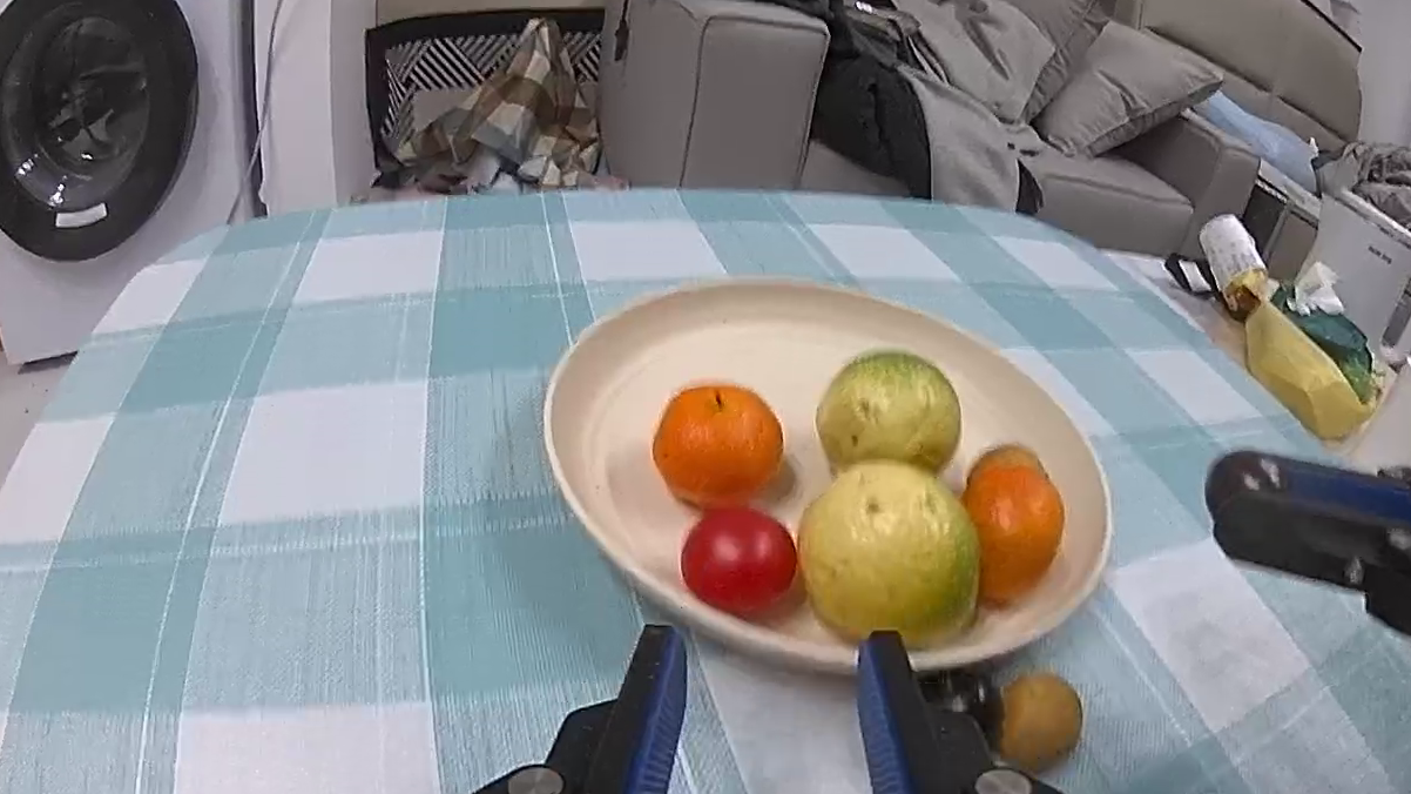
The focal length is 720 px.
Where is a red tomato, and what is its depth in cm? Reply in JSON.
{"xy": [738, 560], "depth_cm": 21.7}
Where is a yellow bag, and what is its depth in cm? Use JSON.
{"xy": [1305, 372], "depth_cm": 65.1}
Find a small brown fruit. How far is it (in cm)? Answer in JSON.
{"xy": [1041, 721], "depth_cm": 19.7}
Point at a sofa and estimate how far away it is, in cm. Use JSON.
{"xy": [716, 98], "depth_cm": 99.2}
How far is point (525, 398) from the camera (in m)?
0.305
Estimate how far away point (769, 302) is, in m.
0.362
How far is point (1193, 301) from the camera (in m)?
0.914
